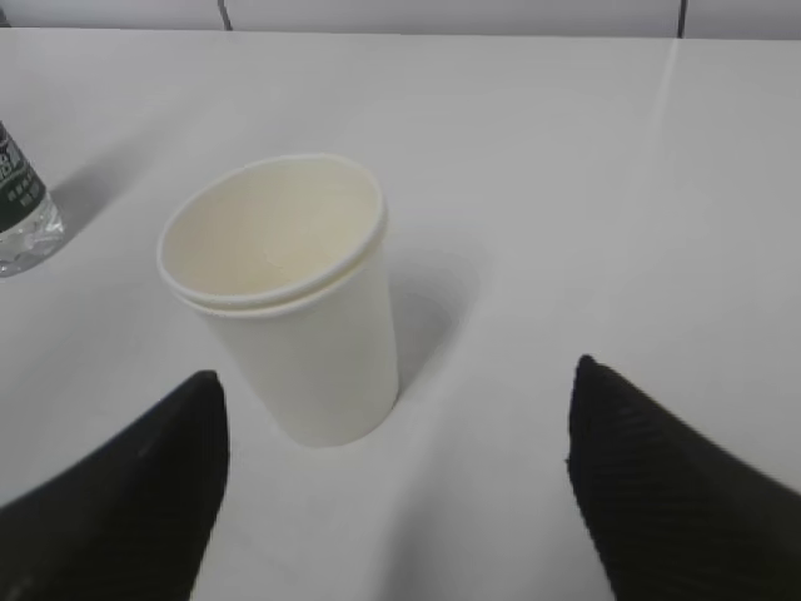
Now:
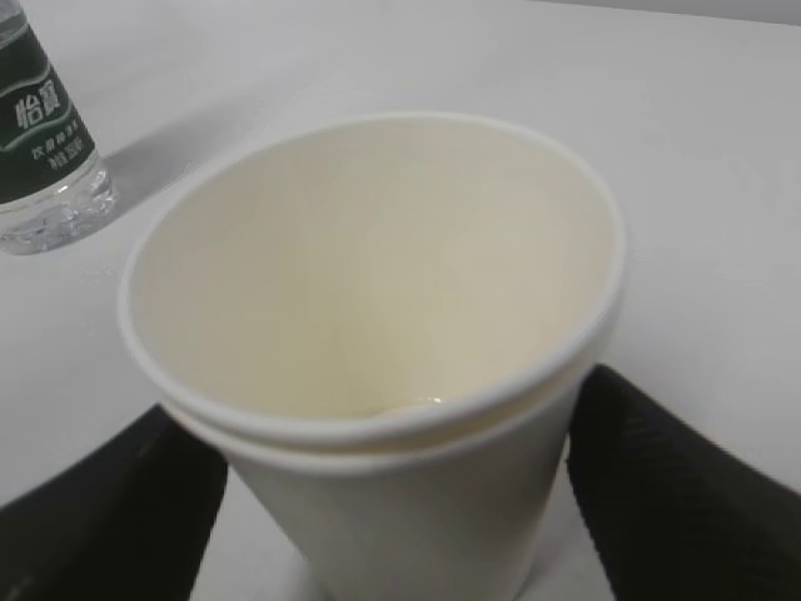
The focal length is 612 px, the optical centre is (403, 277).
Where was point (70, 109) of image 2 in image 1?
[26, 161]
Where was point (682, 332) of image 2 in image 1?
[470, 237]
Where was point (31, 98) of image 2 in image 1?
[2, 156]
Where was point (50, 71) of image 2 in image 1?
[9, 136]
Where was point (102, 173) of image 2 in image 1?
[53, 207]
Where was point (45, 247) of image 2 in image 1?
[20, 269]
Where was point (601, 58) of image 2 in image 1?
[409, 75]
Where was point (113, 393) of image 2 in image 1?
[121, 344]
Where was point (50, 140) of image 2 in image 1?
[19, 186]
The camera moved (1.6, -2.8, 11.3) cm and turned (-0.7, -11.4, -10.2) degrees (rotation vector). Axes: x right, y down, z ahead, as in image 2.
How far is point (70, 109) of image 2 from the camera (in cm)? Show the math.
Match in image 1: (26, 161)
Lens distortion: small
Corrected for the turn = (26, 161) rotated by (0.7, 11.4, 10.2) degrees = (200, 115)
Parallax in x = 200 − 70 = 130 px
Pixels from centre = 200 − 403 = -203 px
Depth = (focal length × move right − pixels from centre × move ahead) ÷ parallax = (612 × 1.6 − (-203) × 11.3) ÷ 130 = (979.2 − (-2293.9)) ÷ 130 = 3273.1 ÷ 130 = 25.2 cm
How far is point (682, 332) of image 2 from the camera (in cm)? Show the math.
Match in image 1: (470, 237)
Lens distortion: small
Corrected for the turn = (470, 237) rotated by (0.7, 11.4, 10.2) degrees = (604, 252)
Parallax in y = 252 − 332 = -80 px
Pixels from centre = 252 − 277 = -25 px
Depth = (focal length × move down − pixels from centre × move ahead) ÷ parallax = (612 × (-2.8) − (-25) × 11.3) ÷ (-80) = (-1713.6 − (-282.5)) ÷ (-80) = -1431.1 ÷ (-80) = 17.9 cm
